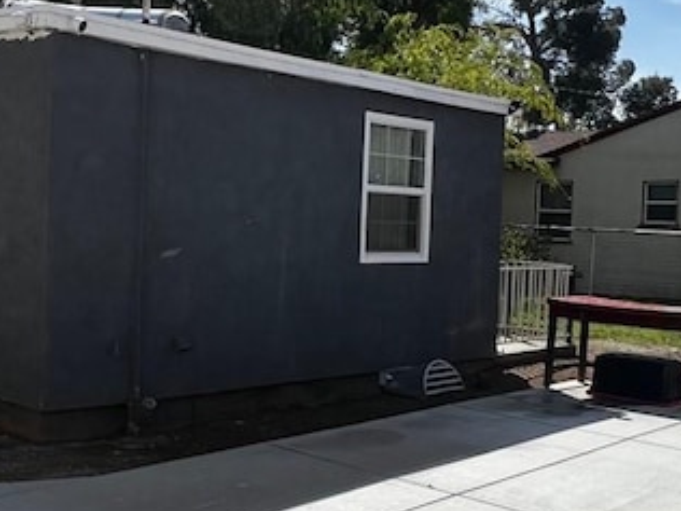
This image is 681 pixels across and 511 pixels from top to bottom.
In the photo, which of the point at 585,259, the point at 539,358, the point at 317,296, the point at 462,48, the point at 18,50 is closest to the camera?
the point at 18,50

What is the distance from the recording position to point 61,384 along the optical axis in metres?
6.04

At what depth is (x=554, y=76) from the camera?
39673mm

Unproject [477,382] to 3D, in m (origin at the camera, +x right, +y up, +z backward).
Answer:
(1.31, -1.22, -9.46)

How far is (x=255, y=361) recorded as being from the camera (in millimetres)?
7352

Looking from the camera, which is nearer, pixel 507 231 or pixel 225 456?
pixel 225 456

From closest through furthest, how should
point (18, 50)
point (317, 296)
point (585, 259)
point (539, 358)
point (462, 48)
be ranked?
1. point (18, 50)
2. point (317, 296)
3. point (539, 358)
4. point (462, 48)
5. point (585, 259)

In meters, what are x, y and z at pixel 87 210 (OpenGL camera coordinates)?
(-1.60, 0.29, -6.09)

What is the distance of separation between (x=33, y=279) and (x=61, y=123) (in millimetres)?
979

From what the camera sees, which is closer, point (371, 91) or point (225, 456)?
point (225, 456)

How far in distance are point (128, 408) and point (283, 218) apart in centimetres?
193

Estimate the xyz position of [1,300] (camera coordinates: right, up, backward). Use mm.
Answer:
(-2207, -294, -6234)

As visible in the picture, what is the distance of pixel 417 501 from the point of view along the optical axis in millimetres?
5317

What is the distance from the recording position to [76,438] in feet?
20.3

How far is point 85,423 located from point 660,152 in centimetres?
1682

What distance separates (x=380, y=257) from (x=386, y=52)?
39.6 feet

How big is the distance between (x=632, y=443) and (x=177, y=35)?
170 inches

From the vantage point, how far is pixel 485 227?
381 inches

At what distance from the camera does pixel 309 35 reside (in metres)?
18.9

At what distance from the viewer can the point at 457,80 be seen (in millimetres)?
15088

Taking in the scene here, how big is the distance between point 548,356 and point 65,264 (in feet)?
16.6

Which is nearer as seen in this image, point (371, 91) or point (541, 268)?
point (371, 91)

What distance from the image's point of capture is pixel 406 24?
1994 cm
